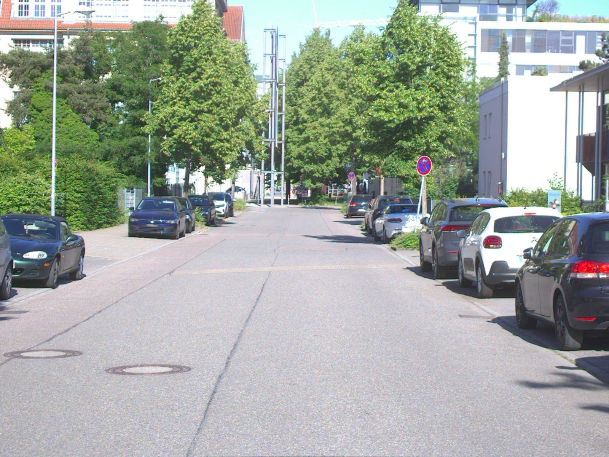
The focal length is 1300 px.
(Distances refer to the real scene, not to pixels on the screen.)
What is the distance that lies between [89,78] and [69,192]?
2558 cm

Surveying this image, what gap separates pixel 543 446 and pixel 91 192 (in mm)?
42200

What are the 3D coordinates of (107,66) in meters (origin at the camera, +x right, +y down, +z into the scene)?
(-11.17, -9.10, 73.81)

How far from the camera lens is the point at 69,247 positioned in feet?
73.9

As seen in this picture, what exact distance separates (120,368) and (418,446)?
4434 mm

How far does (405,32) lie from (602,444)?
32.5 meters

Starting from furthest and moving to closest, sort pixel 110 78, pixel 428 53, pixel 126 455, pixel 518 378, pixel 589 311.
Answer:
1. pixel 110 78
2. pixel 428 53
3. pixel 589 311
4. pixel 518 378
5. pixel 126 455

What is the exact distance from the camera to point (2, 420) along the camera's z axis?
9309mm

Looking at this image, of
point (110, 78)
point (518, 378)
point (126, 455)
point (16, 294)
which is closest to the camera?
point (126, 455)

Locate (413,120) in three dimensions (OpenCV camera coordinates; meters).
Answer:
(3.32, -3.28, 39.74)

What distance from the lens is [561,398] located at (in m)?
10.7

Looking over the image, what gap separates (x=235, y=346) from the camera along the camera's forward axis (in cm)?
1412

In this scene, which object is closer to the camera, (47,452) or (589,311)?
(47,452)

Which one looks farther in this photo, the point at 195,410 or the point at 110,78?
the point at 110,78

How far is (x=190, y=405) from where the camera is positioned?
9.97 meters

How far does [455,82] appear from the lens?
40.5 meters

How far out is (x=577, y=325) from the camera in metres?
13.6

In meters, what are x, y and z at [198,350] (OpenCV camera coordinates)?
(-1.10, 1.26, 13.58)

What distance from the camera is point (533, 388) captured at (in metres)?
11.3

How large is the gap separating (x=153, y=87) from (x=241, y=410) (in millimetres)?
59107

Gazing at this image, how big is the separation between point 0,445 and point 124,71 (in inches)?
2657

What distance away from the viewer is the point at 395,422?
936 centimetres

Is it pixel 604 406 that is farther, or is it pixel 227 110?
pixel 227 110
